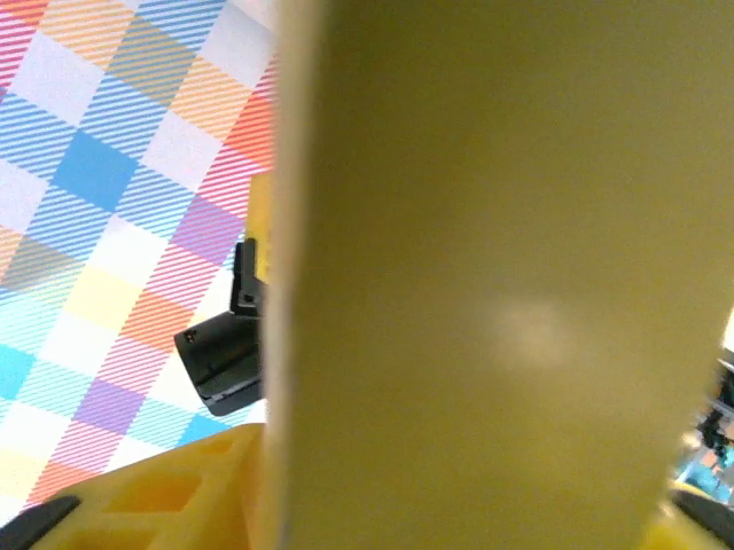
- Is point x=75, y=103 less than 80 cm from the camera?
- yep
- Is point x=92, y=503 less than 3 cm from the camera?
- nope
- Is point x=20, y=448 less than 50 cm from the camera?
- nope
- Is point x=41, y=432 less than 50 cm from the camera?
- nope
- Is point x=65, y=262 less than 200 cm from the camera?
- yep
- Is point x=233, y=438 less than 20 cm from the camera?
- yep
